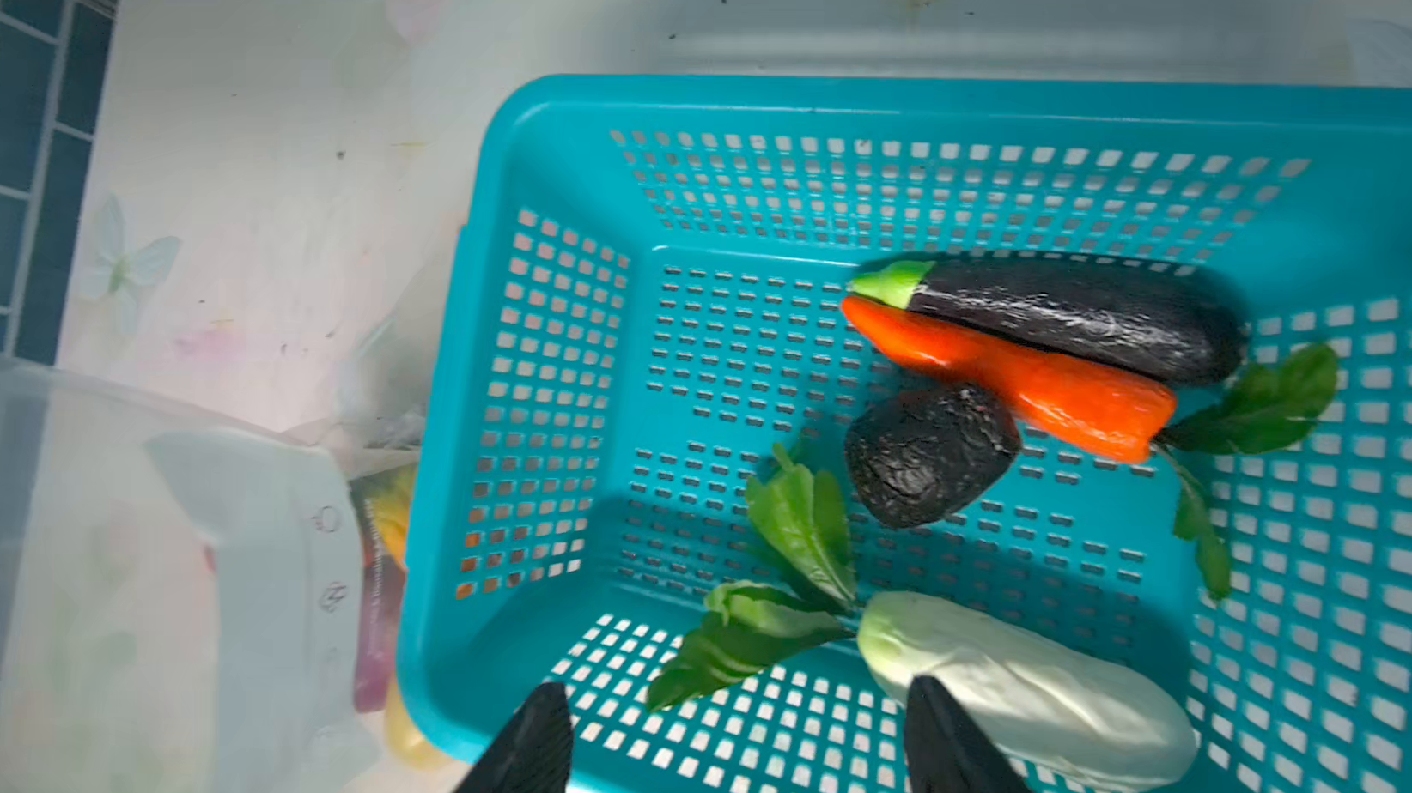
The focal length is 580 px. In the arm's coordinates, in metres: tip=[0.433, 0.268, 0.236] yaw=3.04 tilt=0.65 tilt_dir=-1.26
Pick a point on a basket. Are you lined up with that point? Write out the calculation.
Basket: at (959, 93)
Spot straight below the gripper: (835, 546)
Error right in the image ≈ 0.053 m
Error up in the image ≈ 0.154 m
Image right, in the arm's axes = (cos(yaw), sin(yaw)) = (cos(3.04), sin(3.04)) = (-0.995, 0.101)
Image up, in the arm's axes = (-sin(yaw), cos(yaw)) = (-0.101, -0.995)
Move = error right × image right + error up × image up = 0.053 × (-0.995, 0.101) + 0.154 × (-0.101, -0.995) = (-0.068, -0.148) m
Goal = tip + move = (0.433, 0.268) + (-0.068, -0.148) = (0.365, 0.120) m
Length of the move = √((-0.068)² + (-0.148)²) = 0.163 m
Lined up (within 0.02 m)? 0.163 ≥ 0.02, so no
